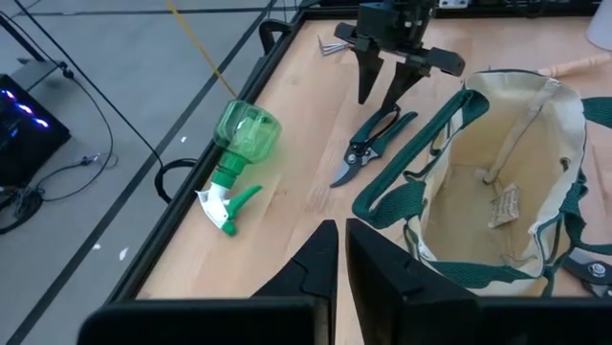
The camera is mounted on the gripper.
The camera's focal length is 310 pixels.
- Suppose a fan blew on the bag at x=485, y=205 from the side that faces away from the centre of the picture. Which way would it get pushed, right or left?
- left
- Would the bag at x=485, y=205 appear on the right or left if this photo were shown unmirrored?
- right
